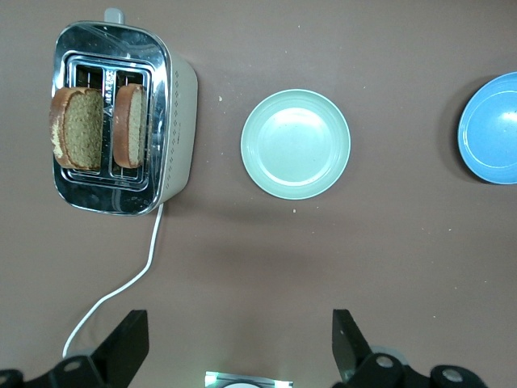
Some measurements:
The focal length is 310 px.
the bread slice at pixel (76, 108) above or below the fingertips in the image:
above
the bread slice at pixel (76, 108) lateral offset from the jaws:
21.9 cm left
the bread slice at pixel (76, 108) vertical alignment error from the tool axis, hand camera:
15.2 cm up
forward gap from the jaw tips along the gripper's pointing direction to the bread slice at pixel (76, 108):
23.3 cm
